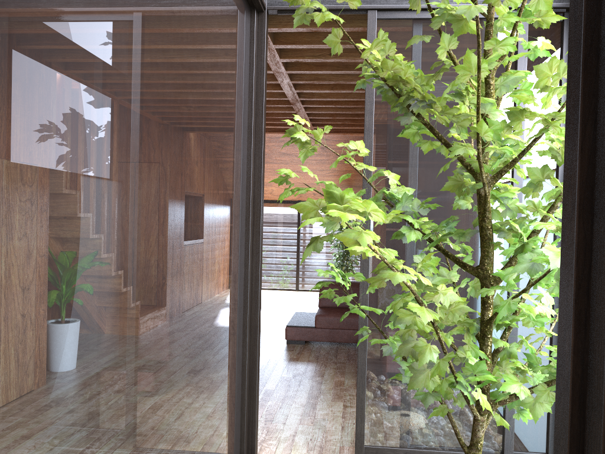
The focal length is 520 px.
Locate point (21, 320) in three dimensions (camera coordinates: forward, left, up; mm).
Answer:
(877, 485, -151)

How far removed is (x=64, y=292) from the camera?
39.4 inches

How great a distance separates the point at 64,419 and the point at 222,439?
1361mm

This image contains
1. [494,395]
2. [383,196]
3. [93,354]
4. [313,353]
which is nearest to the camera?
[93,354]

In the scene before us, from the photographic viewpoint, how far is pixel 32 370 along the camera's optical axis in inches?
35.8

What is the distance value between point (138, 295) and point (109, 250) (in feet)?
0.68

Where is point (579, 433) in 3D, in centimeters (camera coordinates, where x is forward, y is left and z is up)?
(56, -29, -22)

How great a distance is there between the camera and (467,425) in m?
2.58

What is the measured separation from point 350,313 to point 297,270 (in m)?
3.86

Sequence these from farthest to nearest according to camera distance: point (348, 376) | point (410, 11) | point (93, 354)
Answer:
point (348, 376) > point (410, 11) > point (93, 354)

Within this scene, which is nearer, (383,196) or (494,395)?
(494,395)

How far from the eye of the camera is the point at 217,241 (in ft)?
6.83

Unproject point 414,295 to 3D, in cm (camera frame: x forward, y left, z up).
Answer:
(128, -25, -16)

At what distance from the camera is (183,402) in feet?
5.66

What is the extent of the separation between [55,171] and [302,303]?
685 cm

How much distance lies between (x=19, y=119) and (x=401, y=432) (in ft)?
7.61

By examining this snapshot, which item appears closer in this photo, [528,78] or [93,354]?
[93,354]

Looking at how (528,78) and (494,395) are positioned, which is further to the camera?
(528,78)

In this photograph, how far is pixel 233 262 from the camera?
236 cm

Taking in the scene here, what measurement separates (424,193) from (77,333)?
6.18ft

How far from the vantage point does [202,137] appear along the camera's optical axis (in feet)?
6.07

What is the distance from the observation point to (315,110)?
202 inches

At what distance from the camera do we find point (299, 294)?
860cm
